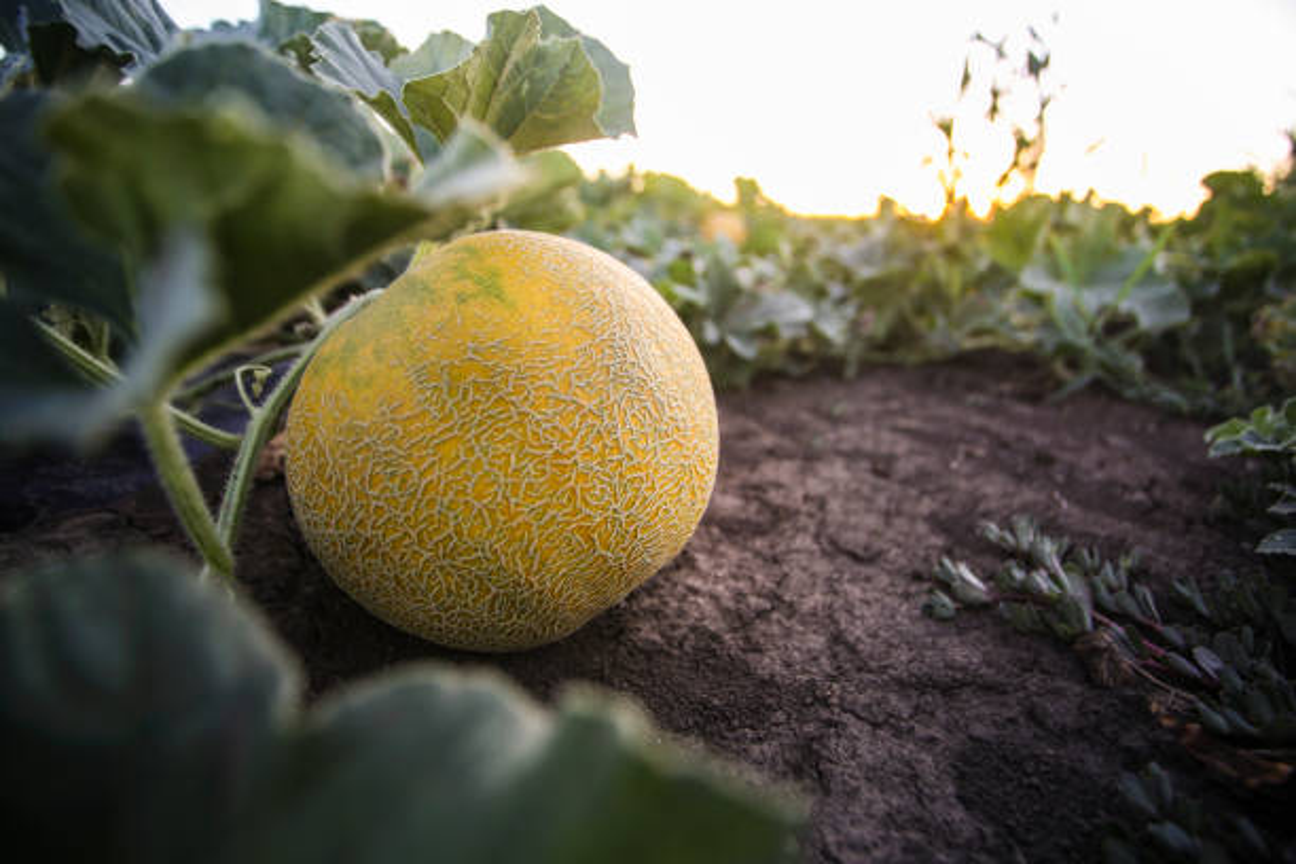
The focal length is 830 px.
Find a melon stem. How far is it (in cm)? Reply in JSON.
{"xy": [270, 426], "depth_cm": 30.4}
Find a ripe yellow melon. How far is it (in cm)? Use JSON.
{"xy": [502, 443], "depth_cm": 29.9}
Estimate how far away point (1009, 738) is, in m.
0.30
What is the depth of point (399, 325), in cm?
30.2
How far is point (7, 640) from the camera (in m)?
0.15
